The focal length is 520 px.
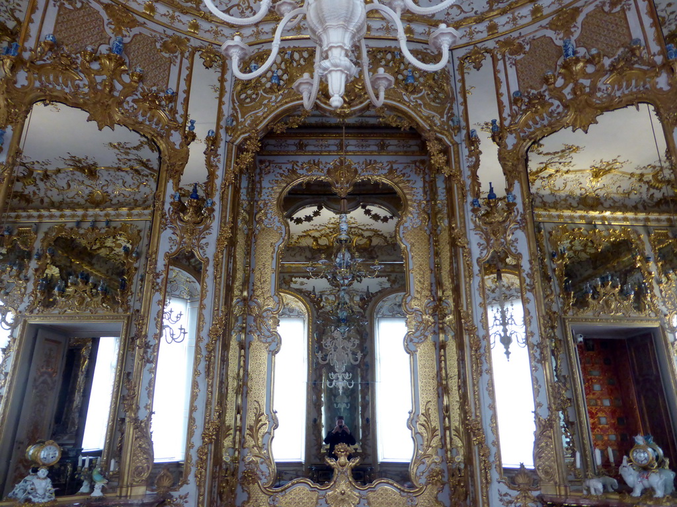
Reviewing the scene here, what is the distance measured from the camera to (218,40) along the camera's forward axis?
5051 millimetres

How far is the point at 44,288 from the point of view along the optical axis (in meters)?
3.76

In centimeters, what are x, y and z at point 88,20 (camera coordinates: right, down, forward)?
(-212, -198, 438)

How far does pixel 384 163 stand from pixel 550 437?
2.98 meters

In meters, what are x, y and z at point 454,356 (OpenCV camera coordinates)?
(1.04, 0.93, 4.64)

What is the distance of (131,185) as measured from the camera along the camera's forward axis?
4.35 meters

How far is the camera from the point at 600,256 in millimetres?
4035

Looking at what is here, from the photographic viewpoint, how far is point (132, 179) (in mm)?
4367

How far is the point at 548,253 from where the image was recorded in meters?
4.23

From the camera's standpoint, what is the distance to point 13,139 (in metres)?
3.75

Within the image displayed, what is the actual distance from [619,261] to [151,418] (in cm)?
376

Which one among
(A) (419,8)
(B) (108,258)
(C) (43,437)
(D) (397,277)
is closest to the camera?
(A) (419,8)

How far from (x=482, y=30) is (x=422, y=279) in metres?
2.48

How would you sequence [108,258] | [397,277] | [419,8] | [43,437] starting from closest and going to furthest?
[419,8], [43,437], [108,258], [397,277]

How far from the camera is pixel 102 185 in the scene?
4.24 metres

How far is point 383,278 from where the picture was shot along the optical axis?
494 centimetres

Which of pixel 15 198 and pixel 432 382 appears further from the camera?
pixel 432 382

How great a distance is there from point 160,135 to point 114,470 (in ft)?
8.97

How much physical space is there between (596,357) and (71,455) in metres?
3.82

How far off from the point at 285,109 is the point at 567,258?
2.84m

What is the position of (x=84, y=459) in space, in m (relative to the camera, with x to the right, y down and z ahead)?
(-1.80, 1.46, 3.65)

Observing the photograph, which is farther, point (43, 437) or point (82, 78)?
point (82, 78)

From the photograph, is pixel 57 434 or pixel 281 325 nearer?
pixel 57 434
